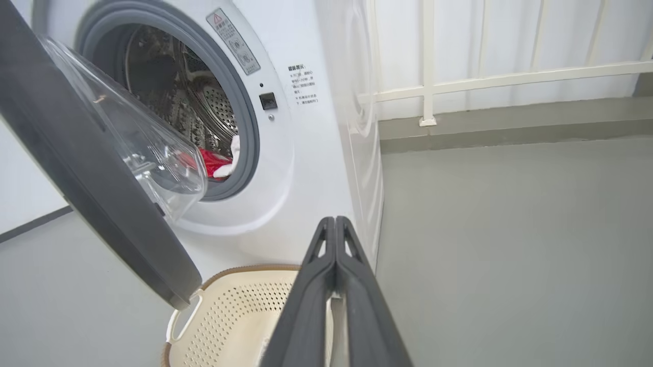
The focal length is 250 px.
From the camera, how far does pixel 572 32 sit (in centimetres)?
89.3

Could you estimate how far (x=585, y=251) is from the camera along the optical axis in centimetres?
58.2

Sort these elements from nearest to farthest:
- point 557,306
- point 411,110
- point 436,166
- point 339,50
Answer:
point 339,50
point 557,306
point 436,166
point 411,110

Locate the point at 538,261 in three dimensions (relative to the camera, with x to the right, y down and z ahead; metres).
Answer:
(0.516, 0.137, 0.591)

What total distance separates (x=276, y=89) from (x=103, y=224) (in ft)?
0.847

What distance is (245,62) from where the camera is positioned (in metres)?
0.336

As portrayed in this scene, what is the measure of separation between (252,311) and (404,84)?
44.05 inches

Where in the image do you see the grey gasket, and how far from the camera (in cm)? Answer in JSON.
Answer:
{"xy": [250, 148], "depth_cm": 41.4}

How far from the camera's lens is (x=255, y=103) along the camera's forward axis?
14.55 inches

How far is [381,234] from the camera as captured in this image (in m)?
0.779

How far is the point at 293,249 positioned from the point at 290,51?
36.0 cm

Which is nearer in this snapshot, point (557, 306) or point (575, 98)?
point (557, 306)

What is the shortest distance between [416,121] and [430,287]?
926 mm

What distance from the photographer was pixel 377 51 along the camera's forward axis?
1.061 m

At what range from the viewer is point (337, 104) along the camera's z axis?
0.339 m

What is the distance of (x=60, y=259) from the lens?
42.42 inches

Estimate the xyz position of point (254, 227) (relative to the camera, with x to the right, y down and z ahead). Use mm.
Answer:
(-146, 47, 511)

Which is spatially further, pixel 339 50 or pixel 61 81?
pixel 339 50
